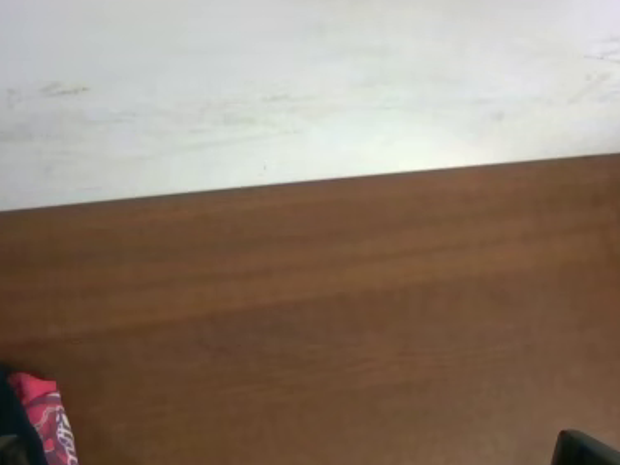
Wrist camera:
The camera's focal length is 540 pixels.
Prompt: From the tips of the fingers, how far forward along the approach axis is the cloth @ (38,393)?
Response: 30.2 cm

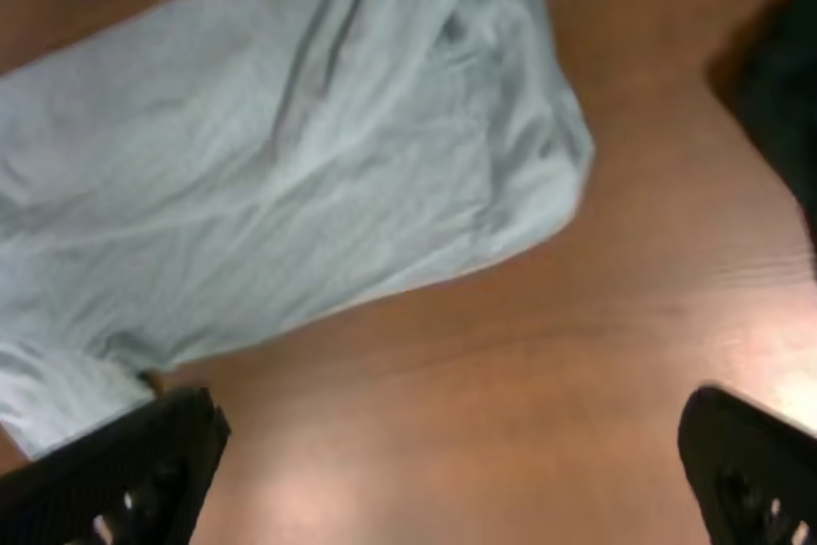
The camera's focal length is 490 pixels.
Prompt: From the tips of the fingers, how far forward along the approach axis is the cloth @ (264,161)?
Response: 24.8 cm

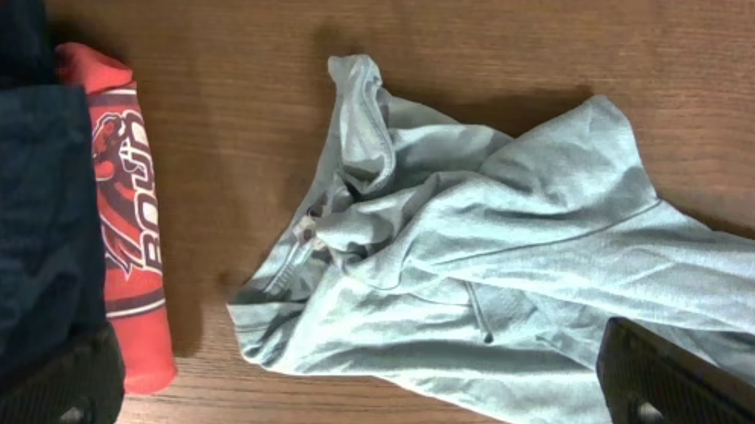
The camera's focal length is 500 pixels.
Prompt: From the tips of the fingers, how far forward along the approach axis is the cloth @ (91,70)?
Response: 19.3 cm

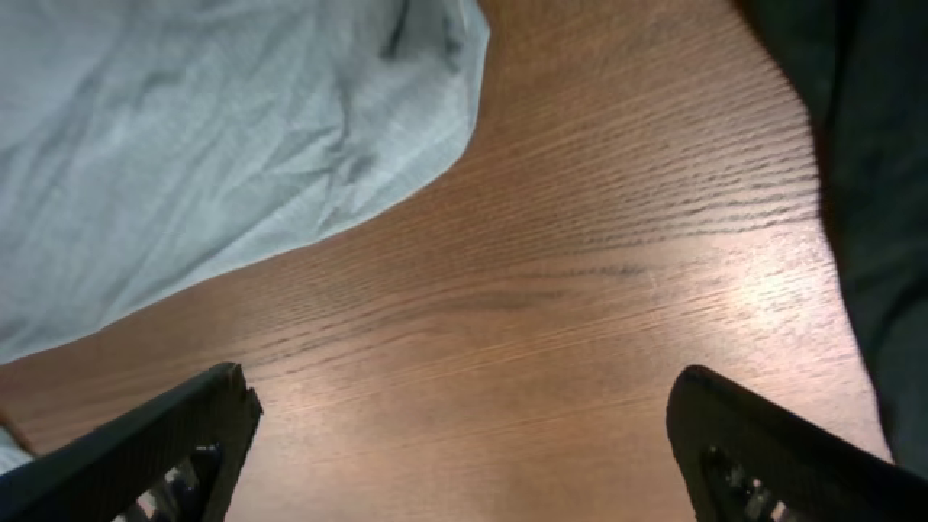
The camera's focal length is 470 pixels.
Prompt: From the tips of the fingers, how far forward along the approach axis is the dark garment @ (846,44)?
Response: 8.8 cm

